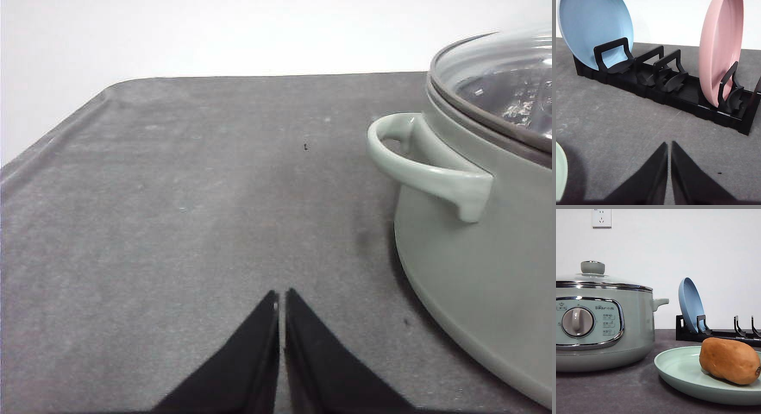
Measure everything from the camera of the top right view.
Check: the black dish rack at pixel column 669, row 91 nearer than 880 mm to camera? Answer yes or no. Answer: yes
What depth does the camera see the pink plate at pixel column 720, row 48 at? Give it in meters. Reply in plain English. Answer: The estimated depth of the pink plate at pixel column 720, row 48 from the camera is 0.364 m.
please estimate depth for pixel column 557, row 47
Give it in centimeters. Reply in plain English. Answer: Along the camera's viewing axis, pixel column 557, row 47 is 64.7 cm out.
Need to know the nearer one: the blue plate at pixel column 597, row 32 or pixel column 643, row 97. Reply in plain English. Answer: For the blue plate at pixel column 597, row 32 versus pixel column 643, row 97, closer to the camera is pixel column 643, row 97.
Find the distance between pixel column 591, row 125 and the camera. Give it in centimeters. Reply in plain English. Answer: From the viewpoint of this photo, pixel column 591, row 125 is 32.6 cm away.
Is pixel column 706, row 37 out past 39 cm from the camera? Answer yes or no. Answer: no
